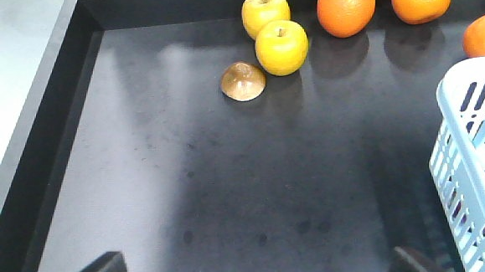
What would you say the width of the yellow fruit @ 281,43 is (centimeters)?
Looks like 7.7 centimeters.

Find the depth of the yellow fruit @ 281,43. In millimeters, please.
Depth: 607 millimeters.

